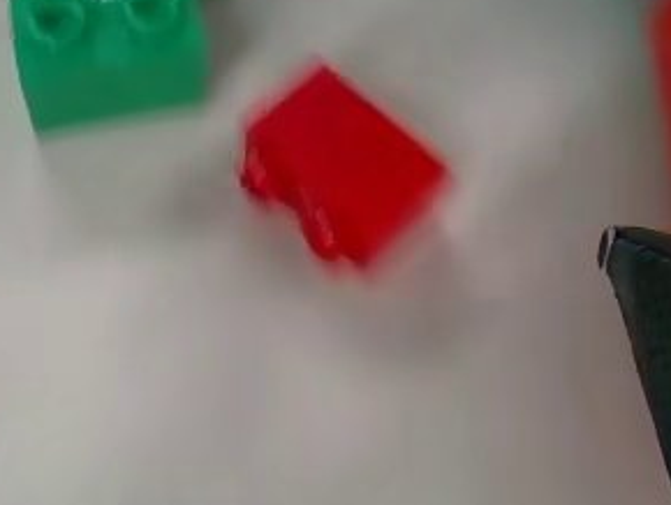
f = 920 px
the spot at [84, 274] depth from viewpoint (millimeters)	157
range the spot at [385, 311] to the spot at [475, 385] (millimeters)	19
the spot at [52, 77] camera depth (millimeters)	152
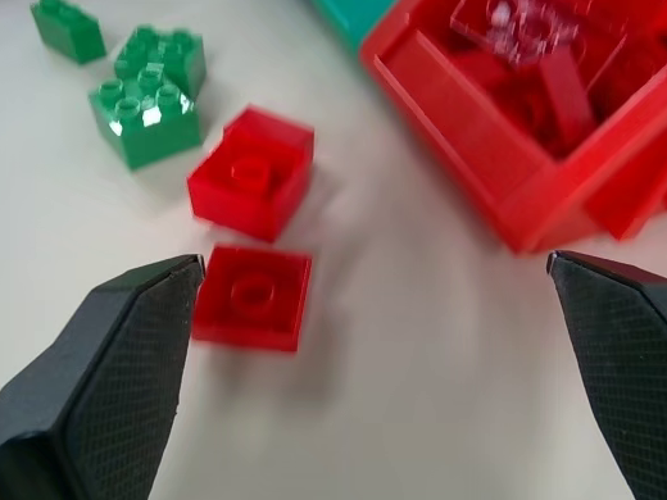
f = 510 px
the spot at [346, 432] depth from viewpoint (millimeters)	140
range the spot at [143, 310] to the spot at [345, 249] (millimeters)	110
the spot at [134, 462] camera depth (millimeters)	72
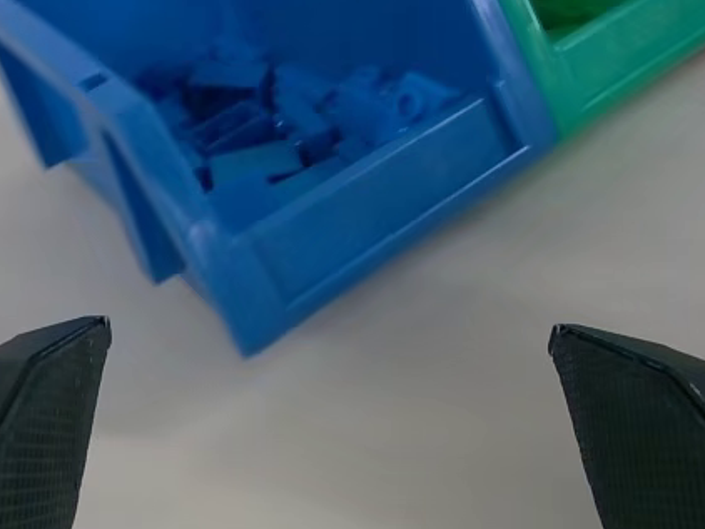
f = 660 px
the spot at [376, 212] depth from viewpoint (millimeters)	177
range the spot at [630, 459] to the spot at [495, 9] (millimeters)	152
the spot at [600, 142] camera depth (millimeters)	254
